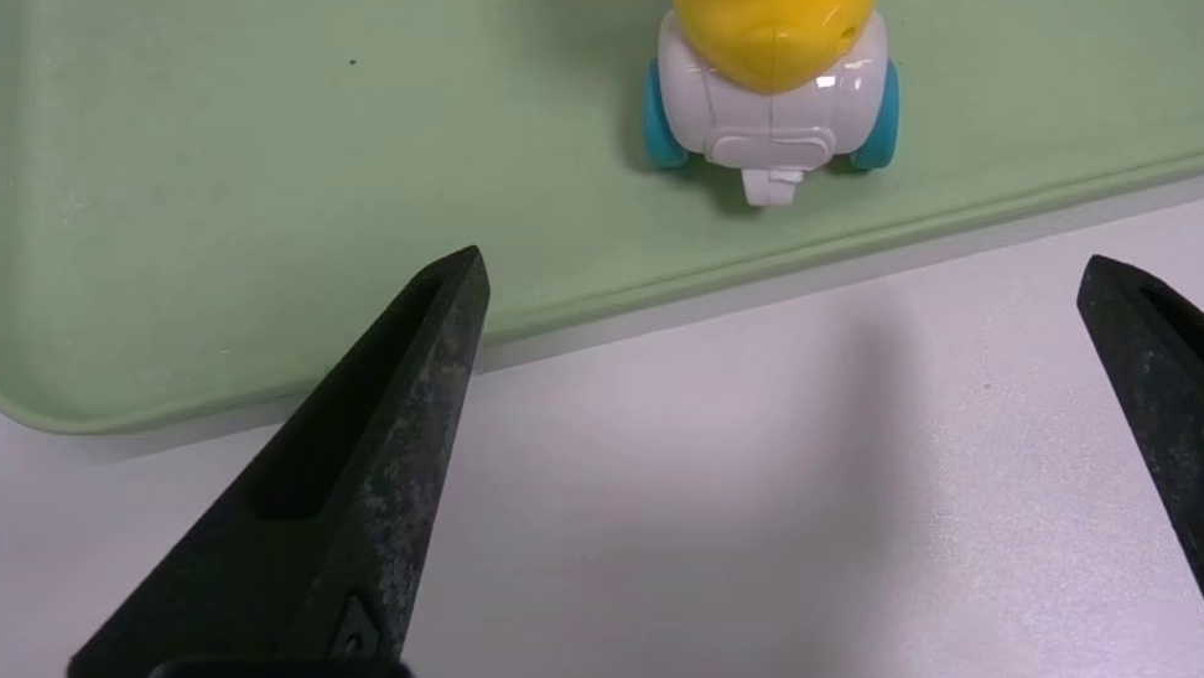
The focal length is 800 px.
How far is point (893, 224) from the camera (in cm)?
19.0
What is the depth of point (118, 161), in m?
0.20
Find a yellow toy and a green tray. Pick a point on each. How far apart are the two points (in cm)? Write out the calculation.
Yellow toy: at (773, 98), depth ≈ 16.0 cm
Green tray: at (316, 39), depth ≈ 20.9 cm
Difference in the image plane ≈ 12.0 cm
Depth difference = 20.9 - 16.0 = 4.9 cm
Straight-line distance = √(difference in the image plane² + depth difference²) = √(12.0² + 4.9²) = 13.0 cm
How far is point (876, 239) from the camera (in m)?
0.19
